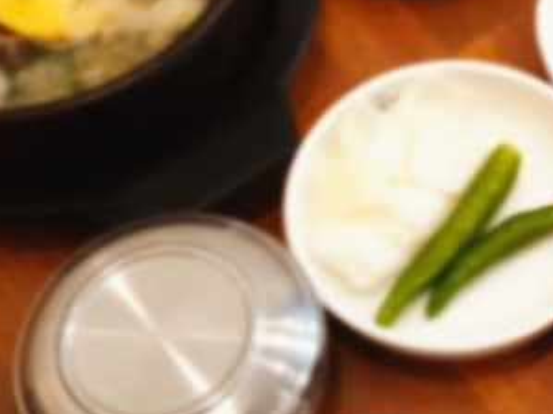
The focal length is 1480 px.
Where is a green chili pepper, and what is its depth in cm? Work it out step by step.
Position in the image: (454, 231)
Opposite edges: (380, 324), (516, 150)
Apparent size = sqrt((516 - 380)**2 + (324 - 150)**2) = 221 px
Actual size ~ 8.0 cm
Depth = focal length * actual size / apparent size = 1480 * 8.0 / 221 = 53.6 cm
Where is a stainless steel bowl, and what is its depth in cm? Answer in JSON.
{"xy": [172, 363], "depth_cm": 46.4}
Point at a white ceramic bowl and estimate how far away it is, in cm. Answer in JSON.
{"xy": [446, 156], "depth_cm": 55.4}
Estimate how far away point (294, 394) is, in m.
0.47
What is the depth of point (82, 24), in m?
0.56
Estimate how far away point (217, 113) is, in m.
0.55
